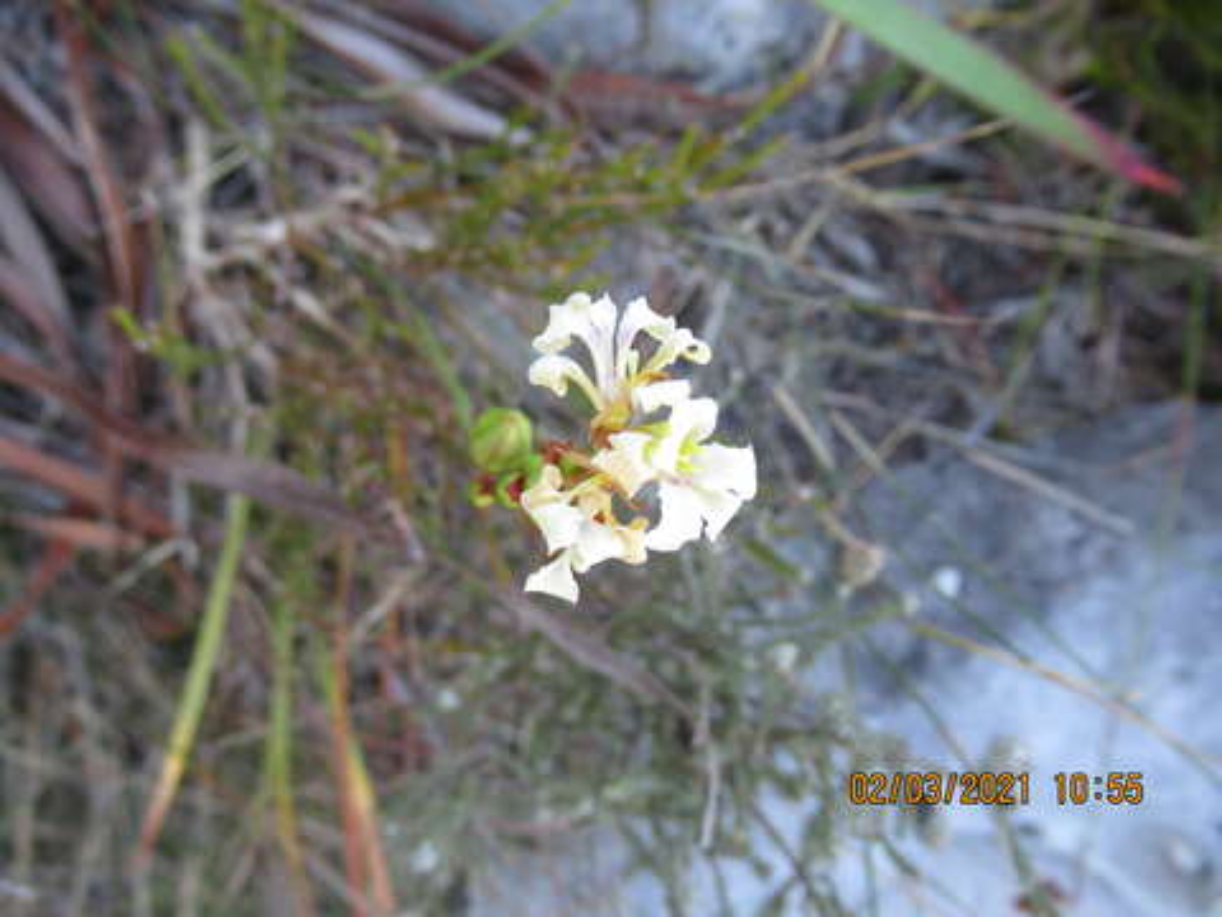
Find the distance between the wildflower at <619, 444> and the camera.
about 0.164 m
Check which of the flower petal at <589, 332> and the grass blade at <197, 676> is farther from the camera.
the grass blade
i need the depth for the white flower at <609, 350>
about 0.178 m
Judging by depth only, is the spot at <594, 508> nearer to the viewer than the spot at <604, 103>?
yes
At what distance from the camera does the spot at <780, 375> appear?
about 0.276 m
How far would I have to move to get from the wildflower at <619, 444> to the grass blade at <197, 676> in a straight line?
about 0.140 m
